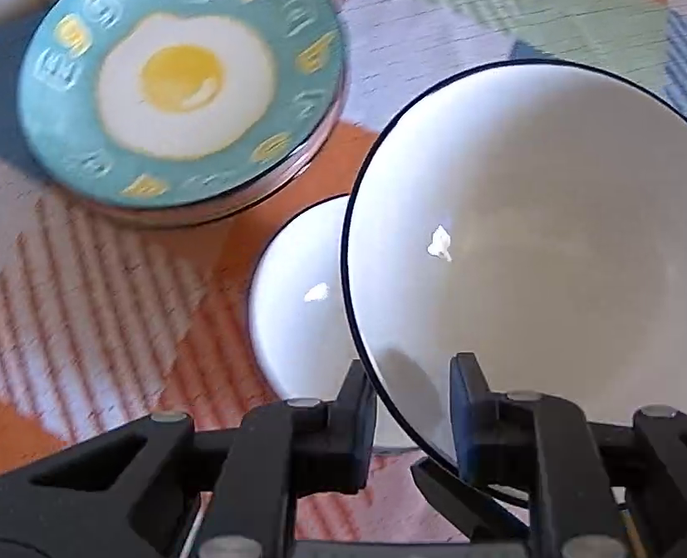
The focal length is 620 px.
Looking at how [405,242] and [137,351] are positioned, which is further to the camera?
[137,351]

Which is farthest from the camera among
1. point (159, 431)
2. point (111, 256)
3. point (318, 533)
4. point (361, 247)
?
point (111, 256)

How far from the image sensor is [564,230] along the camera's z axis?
171mm

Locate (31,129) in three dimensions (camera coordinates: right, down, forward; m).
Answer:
(-0.178, -0.079, 0.309)

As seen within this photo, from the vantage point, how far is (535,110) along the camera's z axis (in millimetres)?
159

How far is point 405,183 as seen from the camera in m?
0.157

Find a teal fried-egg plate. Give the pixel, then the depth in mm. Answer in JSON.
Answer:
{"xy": [185, 81], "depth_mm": 350}

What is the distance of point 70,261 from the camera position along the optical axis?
13.19 inches

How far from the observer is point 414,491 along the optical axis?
0.309m

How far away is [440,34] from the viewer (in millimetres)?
405

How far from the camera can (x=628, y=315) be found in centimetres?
16.4

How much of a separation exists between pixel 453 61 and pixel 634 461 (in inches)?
14.19

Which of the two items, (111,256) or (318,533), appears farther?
(111,256)

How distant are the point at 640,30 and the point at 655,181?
1.154 ft

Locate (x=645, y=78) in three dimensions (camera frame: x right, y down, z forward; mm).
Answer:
(227, -150, 410)

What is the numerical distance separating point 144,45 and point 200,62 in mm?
42

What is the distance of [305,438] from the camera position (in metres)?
0.100

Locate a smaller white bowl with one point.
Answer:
[301, 297]

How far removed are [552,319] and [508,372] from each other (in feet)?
0.067
